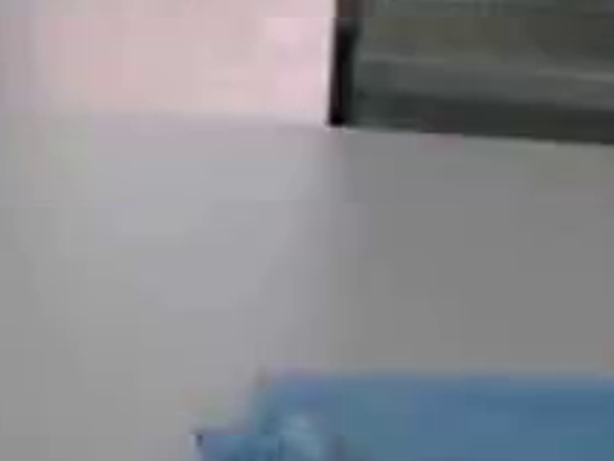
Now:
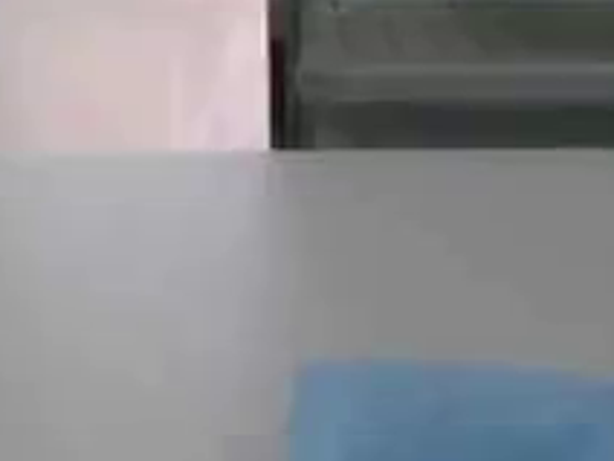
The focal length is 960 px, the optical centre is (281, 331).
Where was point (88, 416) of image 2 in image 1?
[212, 350]
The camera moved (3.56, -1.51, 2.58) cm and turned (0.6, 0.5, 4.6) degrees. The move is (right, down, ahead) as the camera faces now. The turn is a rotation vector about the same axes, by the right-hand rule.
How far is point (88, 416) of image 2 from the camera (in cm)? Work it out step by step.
Same point in image 1: (212, 350)
Lens distortion: small
Without the rotation = (212, 350) rotated by (-0.6, -0.5, -4.6) degrees = (206, 366)
Disparity in x = 206 − 88 = 118 px
Pixels from centre = 206 − 281 = -75 px
Depth = (focal length × move right − pixels from centre × move ahead) ÷ disparity = (960 × 3.56 − (-75) × 2.58) ÷ 118 = (3417.6 − (-193.5)) ÷ 118 = 3611.1 ÷ 118 = 30.6 cm
